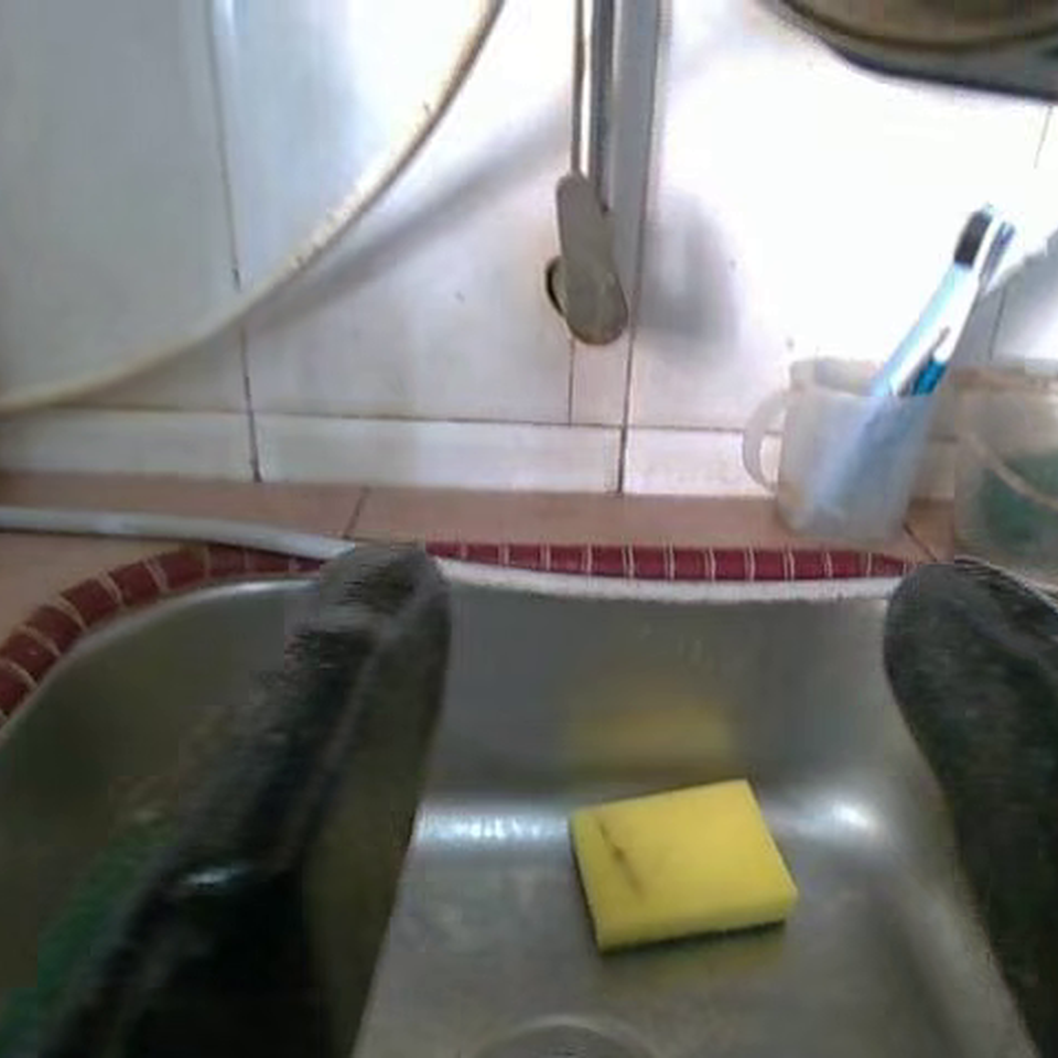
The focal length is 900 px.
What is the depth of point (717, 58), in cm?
39.4
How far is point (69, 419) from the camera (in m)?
0.431
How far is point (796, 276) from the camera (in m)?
0.438
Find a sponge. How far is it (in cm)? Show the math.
Pixel: (684, 862)
Edges: (579, 885), (779, 849)
Span in the image = sqrt((779 - 579)^2 + (885 - 849)^2) = 203 px
Actual span: about 9.6 cm
Depth = focal length * actual span / span in the image = 900 * 9.6 / 203 = 42.6 cm
